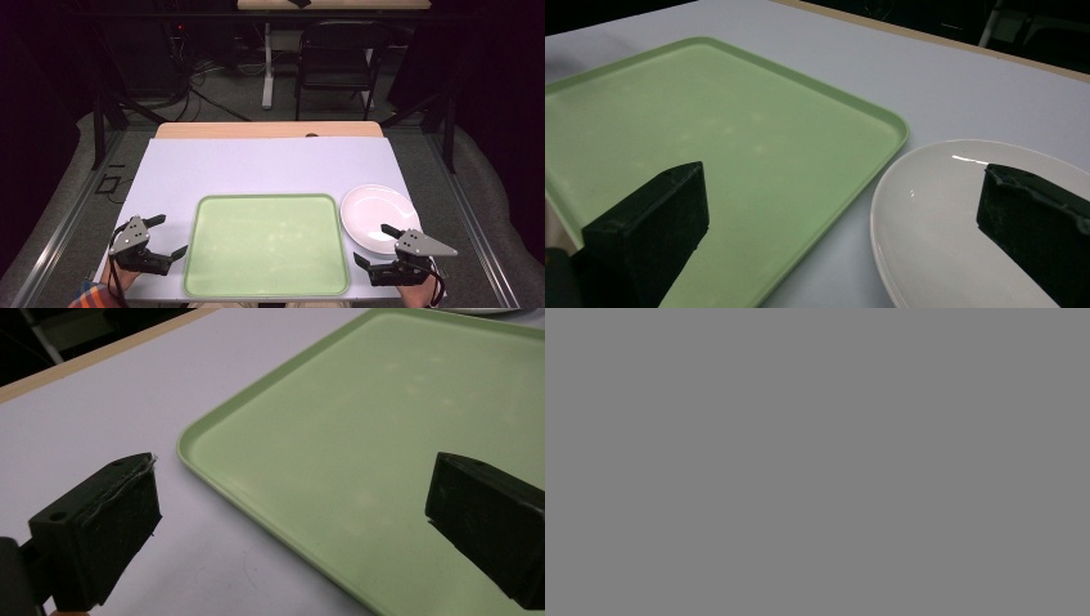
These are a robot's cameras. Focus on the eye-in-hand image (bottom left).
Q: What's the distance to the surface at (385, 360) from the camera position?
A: Around 313 millimetres
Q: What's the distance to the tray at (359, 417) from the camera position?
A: Around 249 millimetres
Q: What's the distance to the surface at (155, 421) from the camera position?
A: Around 270 millimetres
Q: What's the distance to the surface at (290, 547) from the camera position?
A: Around 167 millimetres
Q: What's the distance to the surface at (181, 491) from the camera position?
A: Around 211 millimetres
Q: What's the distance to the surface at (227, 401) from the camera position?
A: Around 261 millimetres
